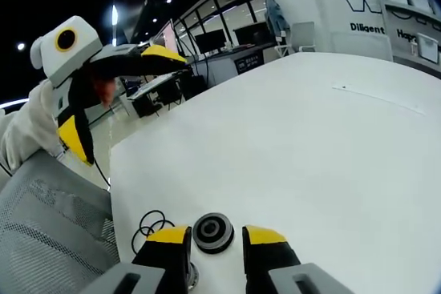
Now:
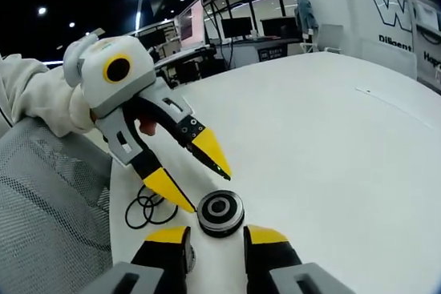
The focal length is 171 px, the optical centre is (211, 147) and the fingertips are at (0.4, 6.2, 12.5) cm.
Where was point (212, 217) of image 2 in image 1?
[205, 237]
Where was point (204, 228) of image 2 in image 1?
[200, 247]
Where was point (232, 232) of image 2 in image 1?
[225, 248]
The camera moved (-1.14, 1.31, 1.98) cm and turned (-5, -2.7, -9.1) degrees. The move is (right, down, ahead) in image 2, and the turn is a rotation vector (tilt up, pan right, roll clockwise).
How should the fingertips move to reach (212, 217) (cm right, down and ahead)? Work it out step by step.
In image 1: (205, 237)
Lens distortion: too large to triangulate
Depth by eye ≈ 13.6 cm
Right of the camera ≈ 0.0 cm
Down from the camera ≈ 5.9 cm
Offset = (right, down, depth) - fingertips = (0.0, 5.9, 13.6) - (0.4, 6.2, 12.5) = (-0.4, -0.3, 1.1) cm
Between the fingers? maybe
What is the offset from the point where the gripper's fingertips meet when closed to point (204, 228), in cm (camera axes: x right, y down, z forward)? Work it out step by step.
In image 1: (200, 247)
Lens distortion: too large to triangulate
Depth by eye ≈ 13.8 cm
Right of the camera ≈ -0.7 cm
Down from the camera ≈ 7.1 cm
Offset = (right, down, depth) - fingertips = (-0.7, 7.1, 13.8) - (0.4, 6.2, 12.5) = (-1.1, 0.9, 1.3) cm
Between the fingers? maybe
